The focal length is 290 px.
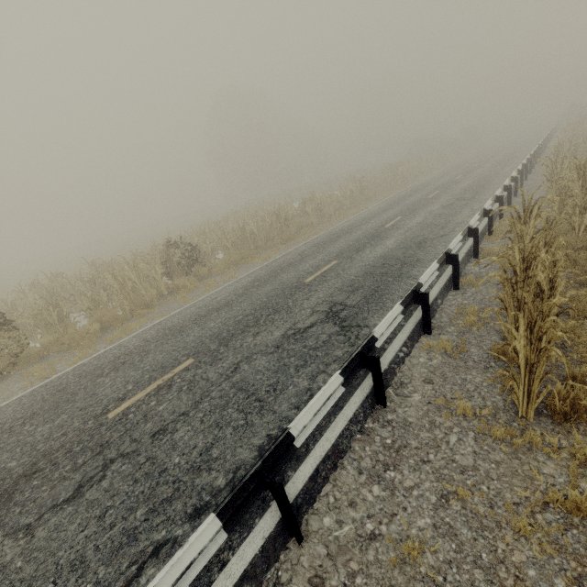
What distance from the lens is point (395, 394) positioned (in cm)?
440

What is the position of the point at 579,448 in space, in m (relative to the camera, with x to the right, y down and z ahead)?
(3.03, 1.64, 3.12)

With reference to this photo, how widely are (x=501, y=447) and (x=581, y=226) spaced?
630cm

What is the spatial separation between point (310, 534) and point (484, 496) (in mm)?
1796

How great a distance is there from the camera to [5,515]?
12.5ft

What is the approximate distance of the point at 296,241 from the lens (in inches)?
621

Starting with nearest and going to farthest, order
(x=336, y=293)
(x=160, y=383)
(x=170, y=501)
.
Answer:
1. (x=170, y=501)
2. (x=160, y=383)
3. (x=336, y=293)

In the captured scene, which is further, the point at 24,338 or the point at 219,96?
the point at 219,96

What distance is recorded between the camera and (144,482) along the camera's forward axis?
12.5 feet

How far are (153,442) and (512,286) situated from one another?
587 centimetres

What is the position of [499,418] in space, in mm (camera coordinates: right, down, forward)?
(2599, 1580, 3705)

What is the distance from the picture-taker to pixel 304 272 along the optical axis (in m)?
9.80

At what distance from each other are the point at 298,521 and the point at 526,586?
6.46 feet

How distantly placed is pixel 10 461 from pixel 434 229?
41.5ft

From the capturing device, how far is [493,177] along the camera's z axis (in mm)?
17828

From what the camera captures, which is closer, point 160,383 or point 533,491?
point 533,491

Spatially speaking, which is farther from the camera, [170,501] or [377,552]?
[170,501]

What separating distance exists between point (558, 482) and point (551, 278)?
249 centimetres

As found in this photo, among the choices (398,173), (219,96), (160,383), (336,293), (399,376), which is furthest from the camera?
(219,96)

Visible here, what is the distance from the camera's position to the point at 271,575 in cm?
277

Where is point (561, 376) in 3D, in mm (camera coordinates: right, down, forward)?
(3703, 1146, 4051)
